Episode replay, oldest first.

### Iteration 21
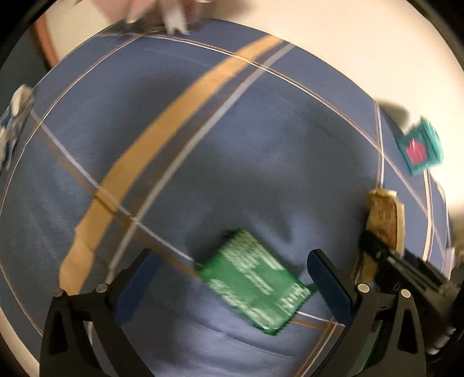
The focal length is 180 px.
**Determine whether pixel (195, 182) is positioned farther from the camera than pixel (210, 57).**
no

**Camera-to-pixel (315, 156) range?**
Depth: 13.2 centimeters.


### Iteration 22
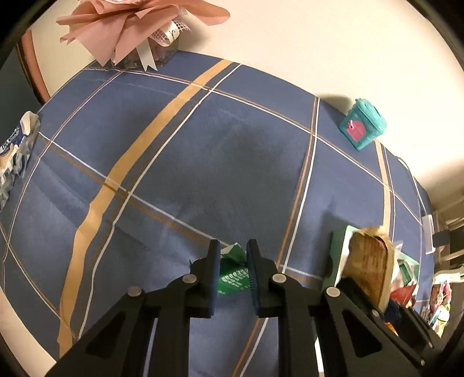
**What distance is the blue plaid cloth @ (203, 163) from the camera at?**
Somewhere near 21.7 centimeters.


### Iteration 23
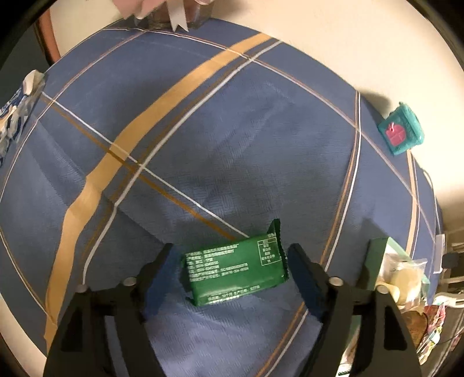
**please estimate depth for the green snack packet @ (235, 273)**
11.3 centimeters.

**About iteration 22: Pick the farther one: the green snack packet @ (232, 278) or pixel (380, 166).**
pixel (380, 166)

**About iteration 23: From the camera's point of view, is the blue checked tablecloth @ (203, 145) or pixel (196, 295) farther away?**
The blue checked tablecloth @ (203, 145), I'd say.

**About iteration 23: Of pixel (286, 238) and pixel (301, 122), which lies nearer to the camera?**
The nearer one is pixel (286, 238).

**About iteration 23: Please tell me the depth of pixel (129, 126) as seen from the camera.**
Approximately 14.7 centimeters.

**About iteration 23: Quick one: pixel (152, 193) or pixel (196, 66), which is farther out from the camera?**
Looks like pixel (196, 66).

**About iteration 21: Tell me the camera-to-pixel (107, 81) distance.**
12.5 centimeters, roughly.

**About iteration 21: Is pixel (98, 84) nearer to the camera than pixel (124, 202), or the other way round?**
Looks like pixel (124, 202).

